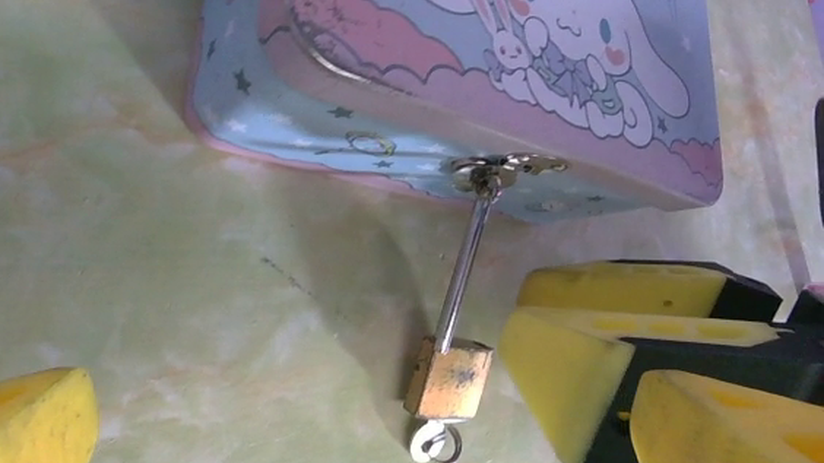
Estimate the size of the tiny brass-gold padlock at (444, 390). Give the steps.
Actual size ≈ 2.8 cm
Edge pixels: (436, 420), (461, 339)
Apparent size = √((461 - 436)² + (420 - 339)²) = 85 px
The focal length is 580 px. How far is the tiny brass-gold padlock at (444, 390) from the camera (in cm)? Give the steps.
Depth = focal length · actual size / apparent size = 580 · 2.8 / 85 = 19.1 cm
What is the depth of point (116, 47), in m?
0.166
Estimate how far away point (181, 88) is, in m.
0.175
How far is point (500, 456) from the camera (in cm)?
21.8
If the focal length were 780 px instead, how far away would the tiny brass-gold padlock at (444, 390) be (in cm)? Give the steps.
Depth = focal length · actual size / apparent size = 780 · 2.8 / 85 = 25.7 cm
